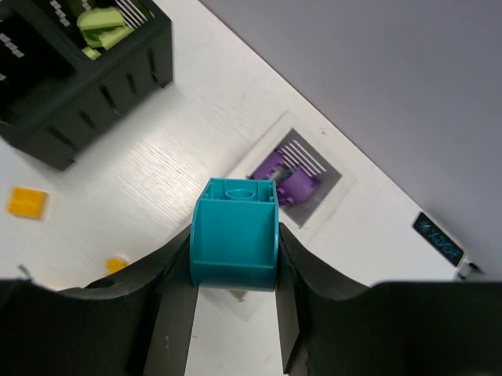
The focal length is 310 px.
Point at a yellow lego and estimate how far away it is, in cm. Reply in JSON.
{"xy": [27, 203], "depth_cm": 35.2}
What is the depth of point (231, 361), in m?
0.404
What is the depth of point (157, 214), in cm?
40.3
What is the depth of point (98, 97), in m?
0.309
